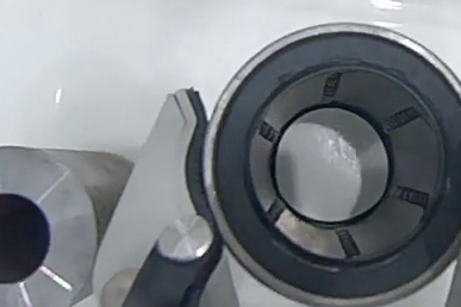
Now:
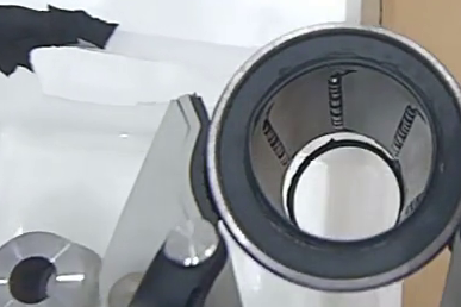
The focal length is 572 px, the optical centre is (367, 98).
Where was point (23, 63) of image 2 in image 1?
out of view
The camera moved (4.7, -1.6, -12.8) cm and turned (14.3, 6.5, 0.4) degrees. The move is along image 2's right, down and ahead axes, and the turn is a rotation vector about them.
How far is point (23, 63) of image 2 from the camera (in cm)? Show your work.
Match in image 1: out of view, so can't triangulate
Depth: about 22.5 cm
